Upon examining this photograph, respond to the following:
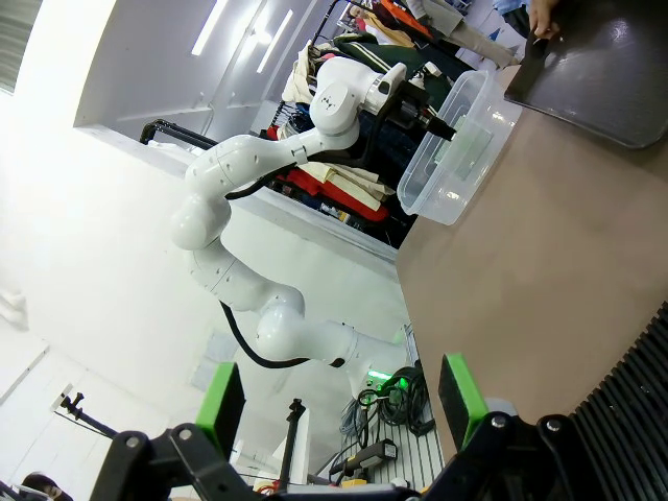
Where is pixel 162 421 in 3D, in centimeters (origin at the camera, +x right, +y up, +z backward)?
(-131.4, -122.7, -247.0)

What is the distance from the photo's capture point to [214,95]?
12.603 feet

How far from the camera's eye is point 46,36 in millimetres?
1471

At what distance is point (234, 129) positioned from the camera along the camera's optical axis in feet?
16.817

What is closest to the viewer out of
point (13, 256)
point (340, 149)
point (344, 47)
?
point (340, 149)

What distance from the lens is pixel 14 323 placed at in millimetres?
2253

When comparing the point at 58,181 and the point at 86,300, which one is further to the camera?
the point at 86,300

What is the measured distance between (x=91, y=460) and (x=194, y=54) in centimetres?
328.3

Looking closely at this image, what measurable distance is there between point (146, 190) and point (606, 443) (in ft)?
7.050

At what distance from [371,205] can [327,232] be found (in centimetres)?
31.2

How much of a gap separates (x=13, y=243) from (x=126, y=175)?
1270 millimetres

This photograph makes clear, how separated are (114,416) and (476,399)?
9.704ft

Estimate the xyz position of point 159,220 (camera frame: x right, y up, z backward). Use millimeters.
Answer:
(-983, 217, -1938)

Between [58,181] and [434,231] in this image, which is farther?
[58,181]

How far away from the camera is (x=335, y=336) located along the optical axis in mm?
943

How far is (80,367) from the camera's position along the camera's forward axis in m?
2.446

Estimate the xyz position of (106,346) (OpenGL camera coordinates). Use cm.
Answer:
(-165.6, -62.6, -233.3)

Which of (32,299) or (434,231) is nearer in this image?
(434,231)

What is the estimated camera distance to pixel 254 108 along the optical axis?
5636mm

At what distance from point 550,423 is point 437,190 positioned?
636 millimetres

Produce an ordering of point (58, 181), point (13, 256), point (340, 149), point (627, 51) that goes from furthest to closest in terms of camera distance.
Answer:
1. point (13, 256)
2. point (58, 181)
3. point (340, 149)
4. point (627, 51)

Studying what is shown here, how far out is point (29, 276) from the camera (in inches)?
84.30

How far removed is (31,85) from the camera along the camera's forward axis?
1603 mm
